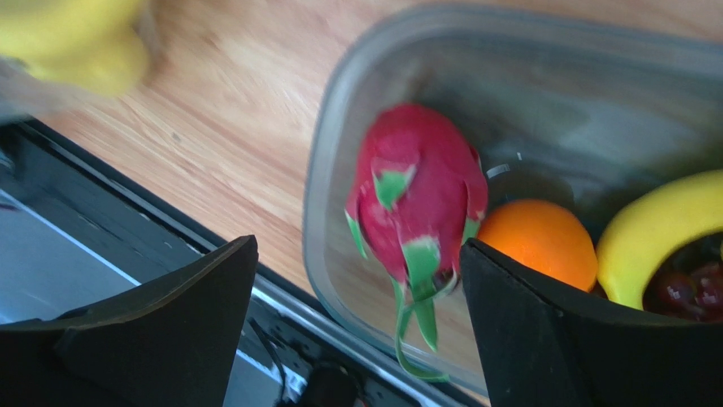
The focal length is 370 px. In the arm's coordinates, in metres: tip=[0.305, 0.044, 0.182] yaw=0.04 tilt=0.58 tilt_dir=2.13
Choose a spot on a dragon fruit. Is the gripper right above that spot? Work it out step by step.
Dragon fruit: pixel (418, 194)
Where the gripper would land: (395, 186)
Offset right in the picture: about 0.014 m
Offset up in the picture: about -0.005 m
Picture right, in the arm's axes = (cos(yaw), sin(yaw)) = (cos(0.04), sin(0.04)) = (0.999, 0.040)
Picture up, in the arm's axes = (-sin(yaw), cos(yaw)) = (-0.040, 0.999)
Move = offset right * picture right + offset up * picture up = 0.014 * (0.999, 0.040) + (-0.005) * (-0.040, 0.999) = (0.014, -0.004) m
Goal = tip + move = (0.305, 0.044) + (0.014, -0.004) = (0.319, 0.040) m
Length of the move = sqrt(0.014^2 + (-0.004)^2) = 0.015 m
Lined up (within 0.02 m)? 0.015 < 0.02, so yes
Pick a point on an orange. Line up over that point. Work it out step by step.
Orange: pixel (533, 230)
Where the gripper would land: (395, 186)
Offset right in the picture: about 0.082 m
Offset up in the picture: about -0.029 m
Picture right, in the arm's axes = (cos(yaw), sin(yaw)) = (cos(0.04), sin(0.04)) = (0.999, 0.040)
Picture up, in the arm's axes = (-sin(yaw), cos(yaw)) = (-0.040, 0.999)
Move = offset right * picture right + offset up * picture up = 0.082 * (0.999, 0.040) + (-0.029) * (-0.040, 0.999) = (0.083, -0.026) m
Goal = tip + move = (0.305, 0.044) + (0.083, -0.026) = (0.388, 0.018) m
Length of the move = sqrt(0.083^2 + (-0.026)^2) = 0.087 m
Lined up to begin with (within 0.02 m)? 0.087 >= 0.02, so no
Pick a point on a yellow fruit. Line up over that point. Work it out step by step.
Yellow fruit: pixel (674, 216)
Where the gripper would land: (395, 186)
Offset right in the picture: about 0.155 m
Offset up in the picture: about -0.015 m
Picture right, in the arm's axes = (cos(yaw), sin(yaw)) = (cos(0.04), sin(0.04)) = (0.999, 0.040)
Picture up, in the arm's axes = (-sin(yaw), cos(yaw)) = (-0.040, 0.999)
Move = offset right * picture right + offset up * picture up = 0.155 * (0.999, 0.040) + (-0.015) * (-0.040, 0.999) = (0.155, -0.009) m
Goal = tip + move = (0.305, 0.044) + (0.155, -0.009) = (0.460, 0.035) m
Length of the move = sqrt(0.155^2 + (-0.009)^2) = 0.155 m
Lined up to begin with (within 0.02 m)? 0.155 >= 0.02, so no
